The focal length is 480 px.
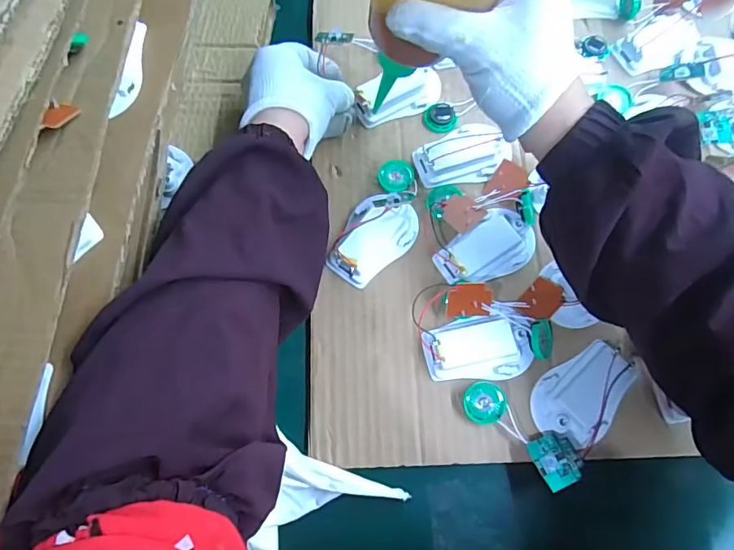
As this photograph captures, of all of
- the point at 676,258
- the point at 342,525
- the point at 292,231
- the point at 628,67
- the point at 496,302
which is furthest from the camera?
the point at 628,67

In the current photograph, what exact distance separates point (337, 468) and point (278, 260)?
151 millimetres

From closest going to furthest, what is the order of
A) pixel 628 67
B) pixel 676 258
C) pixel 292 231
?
pixel 676 258 < pixel 292 231 < pixel 628 67

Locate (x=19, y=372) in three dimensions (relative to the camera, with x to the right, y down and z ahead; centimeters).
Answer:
(-16.0, 4.5, 21.9)

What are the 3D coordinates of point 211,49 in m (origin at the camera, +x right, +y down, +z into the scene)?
(-0.131, -0.190, 0.401)

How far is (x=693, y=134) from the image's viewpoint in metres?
0.27

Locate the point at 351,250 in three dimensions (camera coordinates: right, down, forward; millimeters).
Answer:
(-11, -19, 355)

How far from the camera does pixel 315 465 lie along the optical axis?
0.32 m

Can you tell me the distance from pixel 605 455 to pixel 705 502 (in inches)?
2.70

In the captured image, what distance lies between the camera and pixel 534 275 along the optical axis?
369mm

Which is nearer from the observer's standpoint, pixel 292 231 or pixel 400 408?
pixel 292 231

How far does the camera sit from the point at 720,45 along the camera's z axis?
0.43m

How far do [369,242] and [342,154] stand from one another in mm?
91

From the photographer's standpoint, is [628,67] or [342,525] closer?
[342,525]

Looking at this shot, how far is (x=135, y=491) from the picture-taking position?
0.19 meters

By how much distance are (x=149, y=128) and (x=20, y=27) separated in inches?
3.33

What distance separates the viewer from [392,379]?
0.35 metres

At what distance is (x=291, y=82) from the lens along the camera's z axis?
32.8 centimetres

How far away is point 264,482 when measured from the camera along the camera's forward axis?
0.771 feet

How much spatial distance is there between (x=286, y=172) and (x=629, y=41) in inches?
13.14

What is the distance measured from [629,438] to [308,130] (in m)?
0.31

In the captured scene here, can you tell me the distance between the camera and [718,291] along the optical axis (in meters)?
0.24
